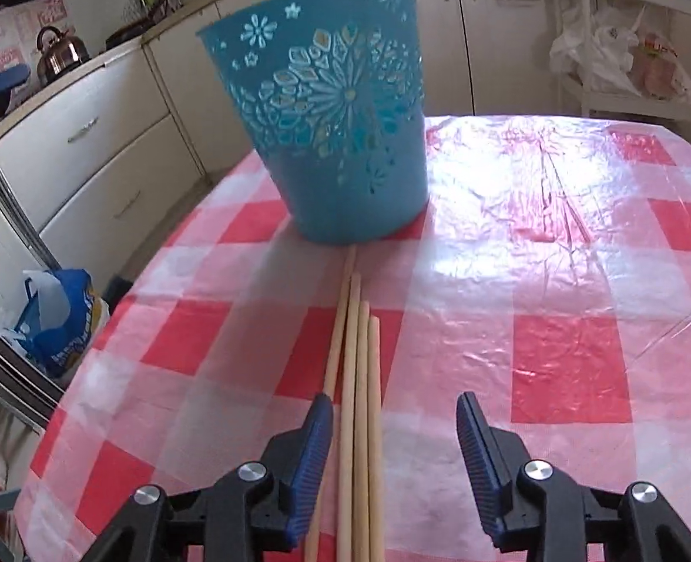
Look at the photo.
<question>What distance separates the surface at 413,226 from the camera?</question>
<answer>Looks like 232 mm.</answer>
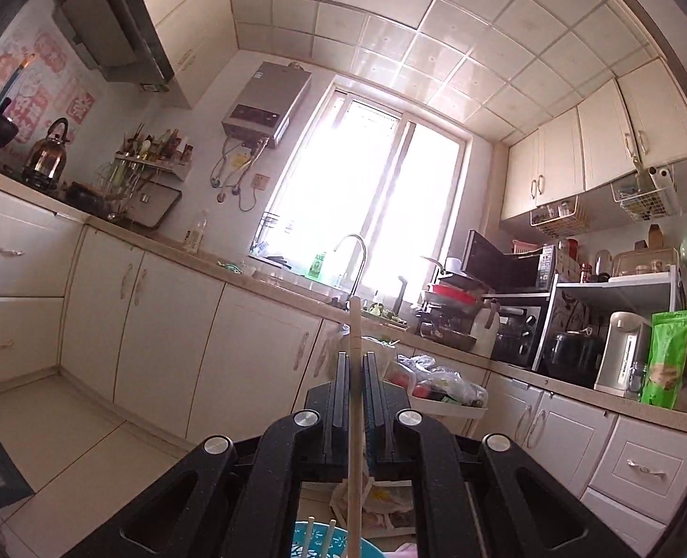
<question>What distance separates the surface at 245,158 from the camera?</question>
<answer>Looks like 1504 mm.</answer>
